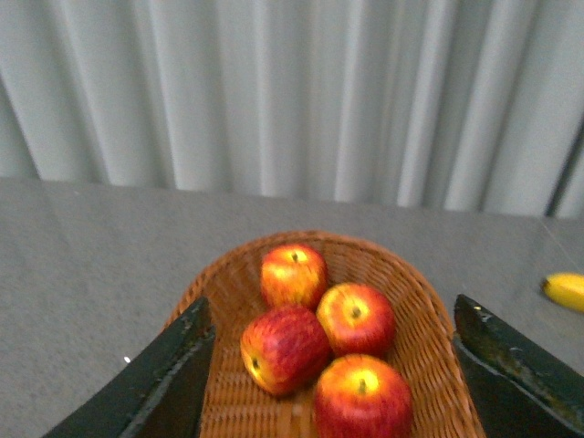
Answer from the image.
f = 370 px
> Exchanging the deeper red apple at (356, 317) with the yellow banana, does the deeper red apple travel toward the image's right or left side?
right
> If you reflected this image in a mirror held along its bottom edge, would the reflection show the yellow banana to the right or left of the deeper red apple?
right
